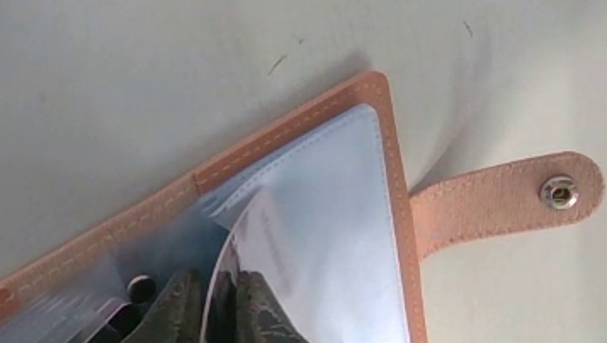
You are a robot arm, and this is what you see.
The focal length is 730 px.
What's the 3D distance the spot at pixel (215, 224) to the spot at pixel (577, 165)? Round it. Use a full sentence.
In the real scene, the spot at pixel (215, 224) and the spot at pixel (577, 165) are separated by 11cm, point to point.

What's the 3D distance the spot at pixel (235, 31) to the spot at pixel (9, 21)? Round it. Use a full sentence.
In the real scene, the spot at pixel (235, 31) and the spot at pixel (9, 21) are separated by 5cm, point to point.

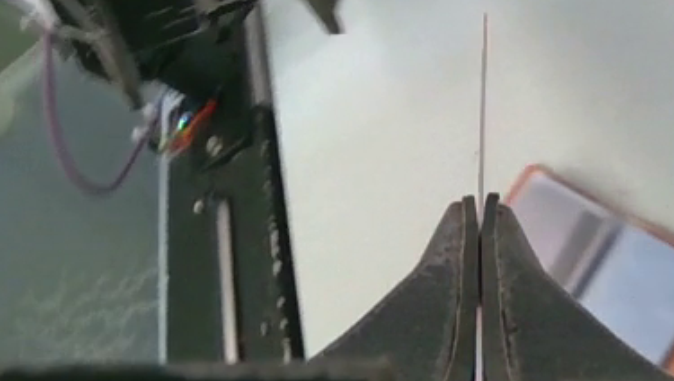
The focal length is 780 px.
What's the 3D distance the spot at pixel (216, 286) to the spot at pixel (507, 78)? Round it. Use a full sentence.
In the real scene, the spot at pixel (216, 286) and the spot at pixel (507, 78) are separated by 29cm, point to point.

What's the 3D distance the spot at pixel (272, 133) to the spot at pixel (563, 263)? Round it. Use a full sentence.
In the real scene, the spot at pixel (272, 133) and the spot at pixel (563, 263) are separated by 33cm, point to point.

